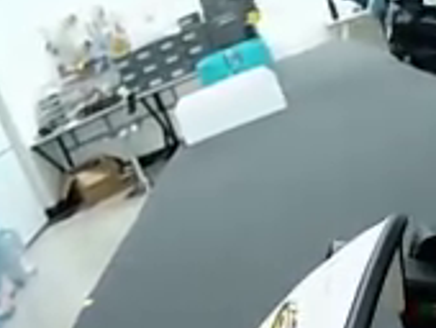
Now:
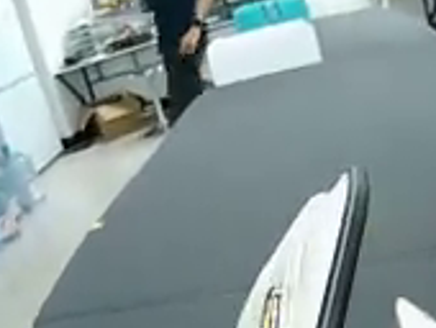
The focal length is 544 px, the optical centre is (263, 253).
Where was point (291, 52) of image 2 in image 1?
[256, 101]
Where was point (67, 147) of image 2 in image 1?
[52, 217]
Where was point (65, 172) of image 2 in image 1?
[53, 243]
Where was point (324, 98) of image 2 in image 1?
[296, 142]
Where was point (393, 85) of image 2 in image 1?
[360, 121]
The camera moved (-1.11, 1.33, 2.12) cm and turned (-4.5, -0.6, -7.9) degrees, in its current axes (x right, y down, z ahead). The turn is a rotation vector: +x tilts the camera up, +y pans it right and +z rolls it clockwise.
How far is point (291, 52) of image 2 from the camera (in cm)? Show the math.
In image 1: (256, 101)
Lens distortion: too large to triangulate
Depth ~ 152.1 cm
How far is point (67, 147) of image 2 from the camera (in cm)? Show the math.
In image 1: (52, 217)
Lens distortion: too large to triangulate
Depth ~ 544.4 cm
